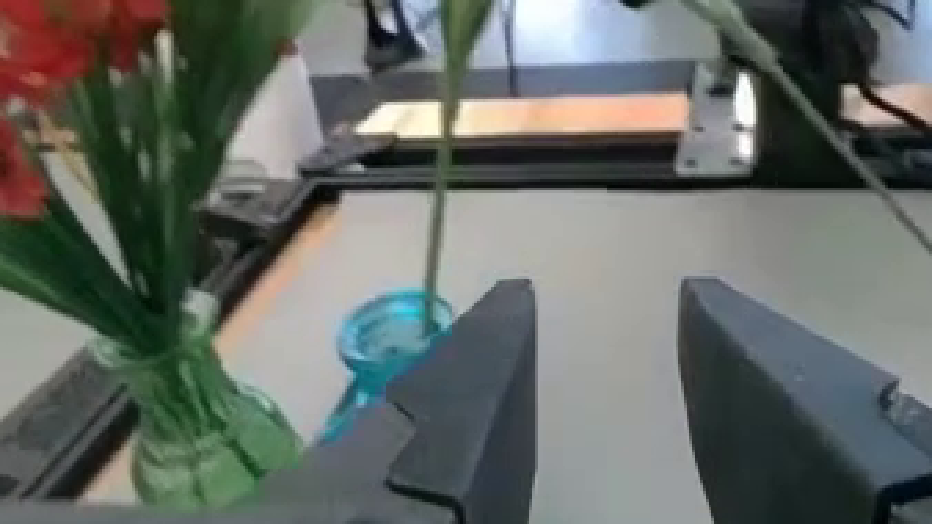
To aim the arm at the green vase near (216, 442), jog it 14 cm left and 17 cm down.
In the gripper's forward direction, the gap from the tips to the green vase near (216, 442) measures 21 cm.
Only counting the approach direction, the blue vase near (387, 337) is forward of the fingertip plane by 20 cm.
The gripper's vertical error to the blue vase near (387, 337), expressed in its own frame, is 12 cm down.
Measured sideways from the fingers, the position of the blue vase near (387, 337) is 6 cm left.
